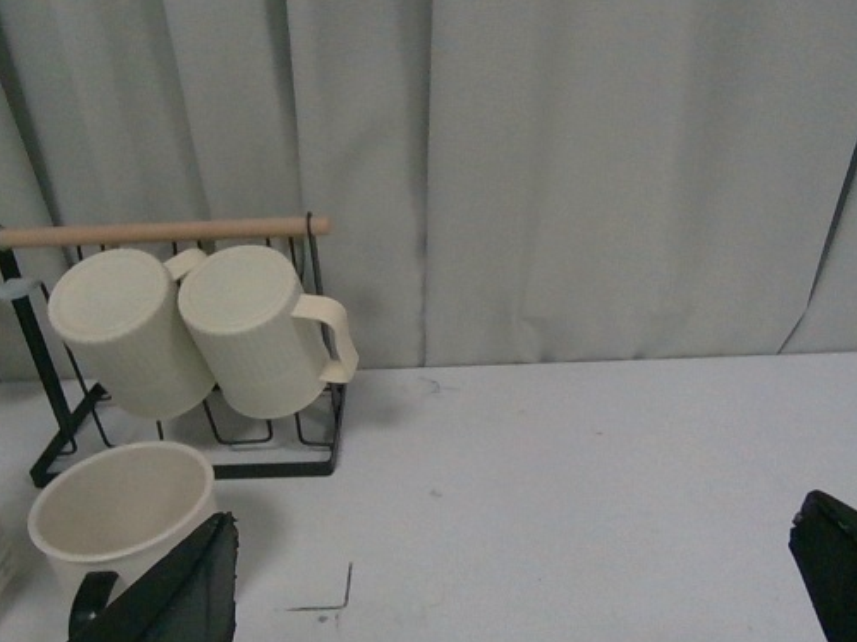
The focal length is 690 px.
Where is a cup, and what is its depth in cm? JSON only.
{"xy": [249, 316], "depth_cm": 40.8}
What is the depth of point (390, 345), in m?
0.618
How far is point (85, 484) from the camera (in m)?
0.389
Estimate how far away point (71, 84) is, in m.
0.479
